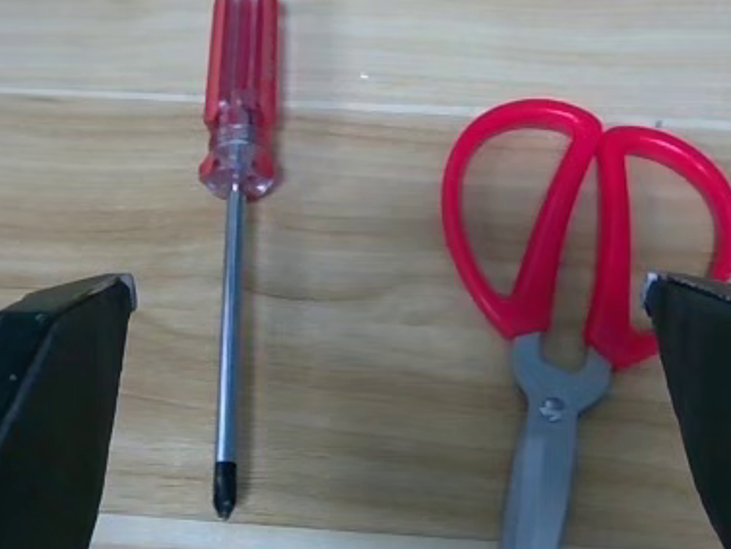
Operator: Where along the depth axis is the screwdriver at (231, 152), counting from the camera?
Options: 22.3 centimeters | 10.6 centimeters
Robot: 22.3 centimeters
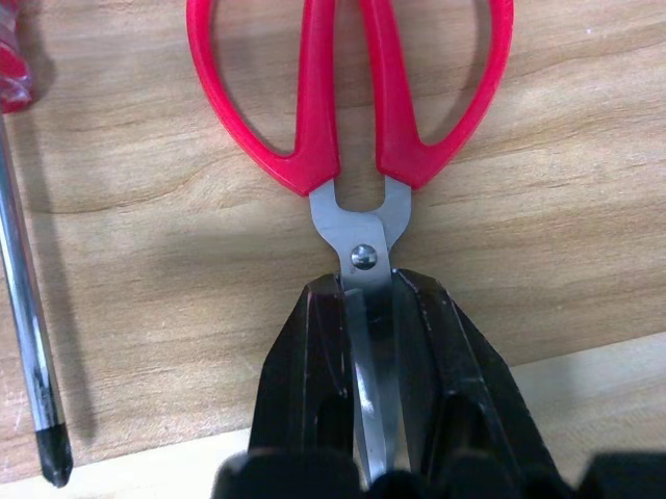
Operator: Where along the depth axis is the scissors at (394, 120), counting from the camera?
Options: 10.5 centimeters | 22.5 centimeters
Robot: 10.5 centimeters
